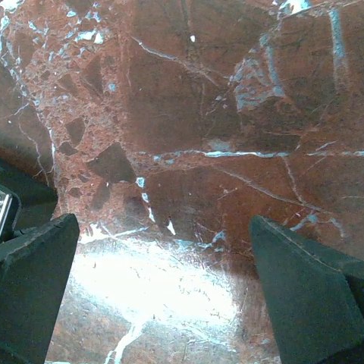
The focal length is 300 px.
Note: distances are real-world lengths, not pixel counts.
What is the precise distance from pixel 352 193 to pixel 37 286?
0.468ft

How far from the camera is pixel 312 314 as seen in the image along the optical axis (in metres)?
0.09

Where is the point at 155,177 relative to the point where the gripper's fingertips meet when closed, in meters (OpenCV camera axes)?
(-0.001, -0.022, 0.022)

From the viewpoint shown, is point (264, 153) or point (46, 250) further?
point (264, 153)

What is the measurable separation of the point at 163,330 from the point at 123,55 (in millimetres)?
163

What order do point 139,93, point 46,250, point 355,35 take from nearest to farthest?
1. point 46,250
2. point 355,35
3. point 139,93

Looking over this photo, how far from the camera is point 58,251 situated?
11.8 cm

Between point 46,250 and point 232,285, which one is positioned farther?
point 232,285

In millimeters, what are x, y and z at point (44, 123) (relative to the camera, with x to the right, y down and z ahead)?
(-88, -37, 186)

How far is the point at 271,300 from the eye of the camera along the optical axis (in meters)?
0.12

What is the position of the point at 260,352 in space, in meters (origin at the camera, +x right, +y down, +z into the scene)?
(0.043, 0.092, 0.162)

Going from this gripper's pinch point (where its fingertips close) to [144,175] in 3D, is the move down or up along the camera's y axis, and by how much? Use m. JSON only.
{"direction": "up", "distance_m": 0.023}

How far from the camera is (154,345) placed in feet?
0.58

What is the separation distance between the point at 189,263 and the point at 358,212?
3.49 inches

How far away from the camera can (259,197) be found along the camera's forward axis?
157 mm

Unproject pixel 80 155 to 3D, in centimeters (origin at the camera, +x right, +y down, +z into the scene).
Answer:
(-6.3, -1.7, 18.1)

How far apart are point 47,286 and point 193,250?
83 millimetres

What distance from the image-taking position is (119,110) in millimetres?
173

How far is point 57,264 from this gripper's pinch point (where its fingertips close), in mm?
50

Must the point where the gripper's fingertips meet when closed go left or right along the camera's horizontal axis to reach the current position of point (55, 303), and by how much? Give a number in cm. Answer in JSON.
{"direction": "left", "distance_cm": 3.6}

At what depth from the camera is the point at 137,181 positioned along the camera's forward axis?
0.17m

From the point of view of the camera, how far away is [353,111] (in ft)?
0.47

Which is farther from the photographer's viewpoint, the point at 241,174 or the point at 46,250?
the point at 241,174

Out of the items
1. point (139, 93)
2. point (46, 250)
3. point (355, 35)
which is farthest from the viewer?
point (139, 93)

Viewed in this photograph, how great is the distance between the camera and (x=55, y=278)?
0.12 m

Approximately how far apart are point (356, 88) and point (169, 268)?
0.434 ft

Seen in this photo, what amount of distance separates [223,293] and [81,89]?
14.5 centimetres
